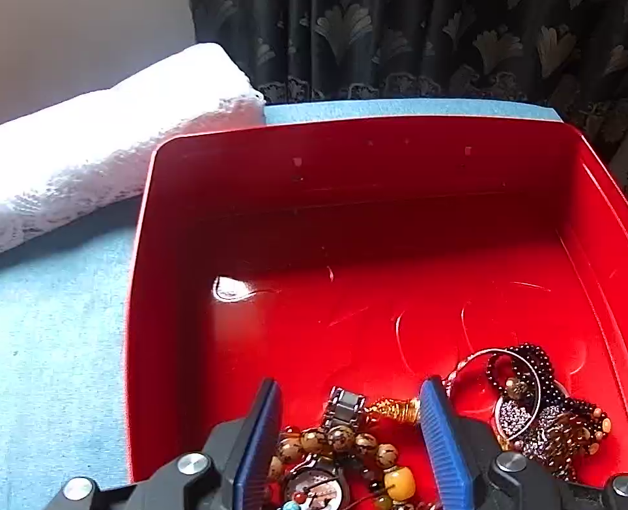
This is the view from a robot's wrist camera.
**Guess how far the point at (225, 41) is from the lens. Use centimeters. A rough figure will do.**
~76cm

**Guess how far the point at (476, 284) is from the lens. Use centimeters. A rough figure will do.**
~22cm

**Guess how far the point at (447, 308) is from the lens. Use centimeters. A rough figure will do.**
~21cm

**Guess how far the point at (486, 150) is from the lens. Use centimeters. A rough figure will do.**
~22cm

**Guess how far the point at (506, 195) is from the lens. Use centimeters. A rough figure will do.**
~25cm

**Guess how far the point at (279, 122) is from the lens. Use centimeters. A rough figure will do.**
~30cm

